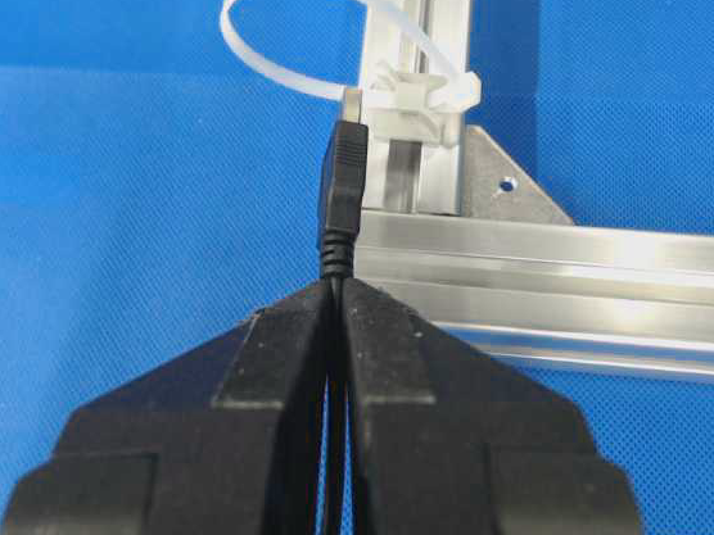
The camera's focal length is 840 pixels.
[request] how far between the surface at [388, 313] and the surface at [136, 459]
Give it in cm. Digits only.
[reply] 5.7
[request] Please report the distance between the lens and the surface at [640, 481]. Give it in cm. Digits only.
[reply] 20.6
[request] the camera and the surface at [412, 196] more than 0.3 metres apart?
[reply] nope
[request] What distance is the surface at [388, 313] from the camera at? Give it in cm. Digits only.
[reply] 12.3
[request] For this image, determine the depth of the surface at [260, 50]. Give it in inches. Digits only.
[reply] 10.4
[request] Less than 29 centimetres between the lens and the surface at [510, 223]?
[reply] yep
